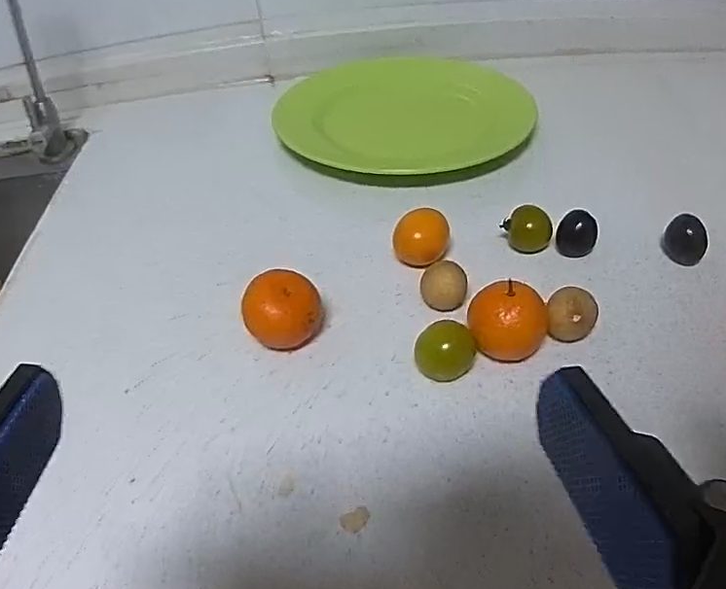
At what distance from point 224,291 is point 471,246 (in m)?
0.151

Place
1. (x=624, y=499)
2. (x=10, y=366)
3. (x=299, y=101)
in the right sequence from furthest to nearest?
(x=299, y=101) > (x=10, y=366) > (x=624, y=499)

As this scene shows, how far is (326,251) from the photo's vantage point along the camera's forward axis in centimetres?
36.7

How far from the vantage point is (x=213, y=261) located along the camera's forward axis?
36.5 cm

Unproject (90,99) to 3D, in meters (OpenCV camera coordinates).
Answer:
(-0.292, -0.205, 0.571)

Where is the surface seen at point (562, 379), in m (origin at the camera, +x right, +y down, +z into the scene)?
(0.037, 0.017, 0.108)

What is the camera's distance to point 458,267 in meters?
0.319

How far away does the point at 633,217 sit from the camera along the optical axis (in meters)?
0.373

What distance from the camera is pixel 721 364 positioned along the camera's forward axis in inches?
10.82

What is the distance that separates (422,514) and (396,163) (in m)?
0.258

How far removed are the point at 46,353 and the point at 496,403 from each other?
0.245m

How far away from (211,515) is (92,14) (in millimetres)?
523

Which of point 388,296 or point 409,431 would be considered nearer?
point 409,431

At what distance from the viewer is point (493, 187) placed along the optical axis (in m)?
0.410

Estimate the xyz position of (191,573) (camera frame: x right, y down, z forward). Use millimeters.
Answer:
(-65, 115, 216)

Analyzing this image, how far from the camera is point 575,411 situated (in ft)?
0.329

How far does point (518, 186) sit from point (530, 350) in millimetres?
163

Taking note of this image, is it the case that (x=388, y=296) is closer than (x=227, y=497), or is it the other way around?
(x=227, y=497)

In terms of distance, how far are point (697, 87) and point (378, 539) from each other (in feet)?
1.788

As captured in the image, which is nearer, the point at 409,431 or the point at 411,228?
the point at 409,431

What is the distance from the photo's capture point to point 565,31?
580 mm

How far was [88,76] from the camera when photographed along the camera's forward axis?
1.824ft

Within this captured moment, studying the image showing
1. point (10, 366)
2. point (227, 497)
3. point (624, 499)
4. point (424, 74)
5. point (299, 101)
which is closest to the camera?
point (624, 499)
